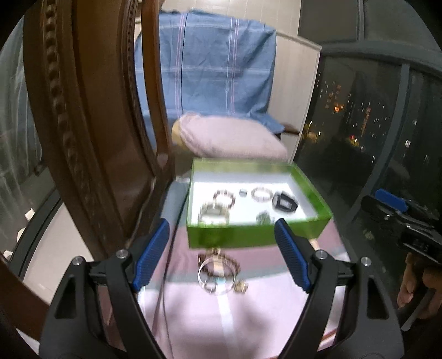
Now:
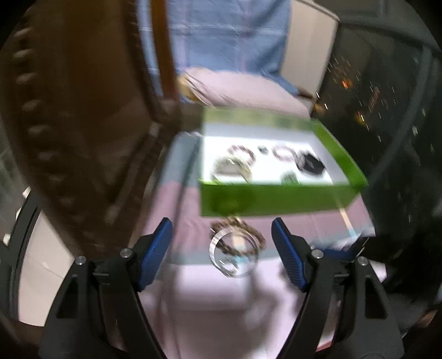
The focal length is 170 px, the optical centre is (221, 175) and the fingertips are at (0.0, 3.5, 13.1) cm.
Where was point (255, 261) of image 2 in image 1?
[232, 283]
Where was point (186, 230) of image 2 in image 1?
[178, 259]
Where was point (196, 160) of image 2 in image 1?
[186, 205]
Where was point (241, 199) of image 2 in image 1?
[221, 235]
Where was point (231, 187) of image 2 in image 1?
[213, 227]
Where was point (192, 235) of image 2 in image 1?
[183, 263]
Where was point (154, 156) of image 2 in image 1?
[154, 204]
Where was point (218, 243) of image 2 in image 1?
[203, 268]
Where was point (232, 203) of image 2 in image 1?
[215, 239]
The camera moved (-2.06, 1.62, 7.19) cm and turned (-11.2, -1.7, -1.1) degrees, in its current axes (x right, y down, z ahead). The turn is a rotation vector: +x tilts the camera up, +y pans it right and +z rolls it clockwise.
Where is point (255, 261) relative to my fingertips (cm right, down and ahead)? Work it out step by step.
Same point in image 1: (232, 283)
Lens distortion: too large to triangulate
Depth ~ 18.8 cm
Right of the camera ~ 4.3 cm
Down from the camera ~ 10.7 cm
From the fingertips = (right, down, depth) - fingertips = (4.3, 10.7, 18.8) - (0.0, 3.5, 13.1) = (4.3, 7.2, 5.7) cm
If I closed now, would that point be between the fingertips? no
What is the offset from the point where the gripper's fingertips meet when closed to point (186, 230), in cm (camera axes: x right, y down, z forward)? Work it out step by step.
Same point in image 1: (178, 259)
Lens distortion: too large to triangulate
Depth ~ 21.0 cm
Right of the camera ~ -4.6 cm
Down from the camera ~ 7.1 cm
From the fingertips = (right, down, depth) - fingertips = (-4.6, 7.1, 21.0) - (0.0, 3.5, 13.1) = (-4.6, 3.6, 7.9) cm
If I closed now, would that point be between the fingertips? no
